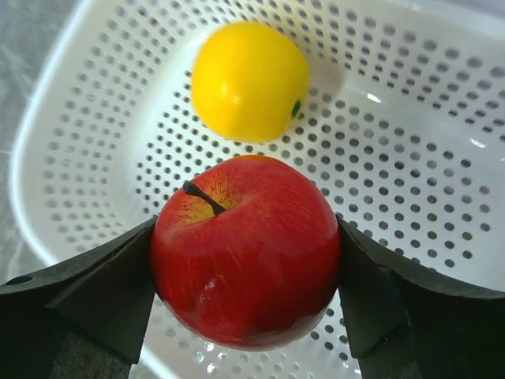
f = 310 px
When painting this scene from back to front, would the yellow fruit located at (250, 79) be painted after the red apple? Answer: no
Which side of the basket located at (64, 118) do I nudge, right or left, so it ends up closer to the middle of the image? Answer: left
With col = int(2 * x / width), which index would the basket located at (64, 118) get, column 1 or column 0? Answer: column 0
